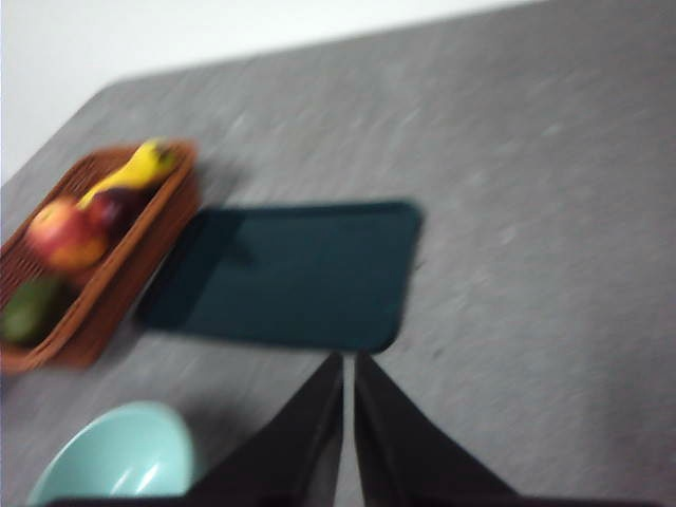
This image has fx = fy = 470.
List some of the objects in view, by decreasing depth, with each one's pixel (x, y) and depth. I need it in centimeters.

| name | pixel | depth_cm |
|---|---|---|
| yellow banana | [154, 161] | 50.3 |
| red apple | [113, 210] | 50.1 |
| red apple | [61, 235] | 49.1 |
| green avocado | [36, 306] | 46.0 |
| brown basket | [109, 289] | 45.0 |
| dark green tray | [321, 277] | 42.1 |
| light green bowl | [138, 448] | 34.4 |

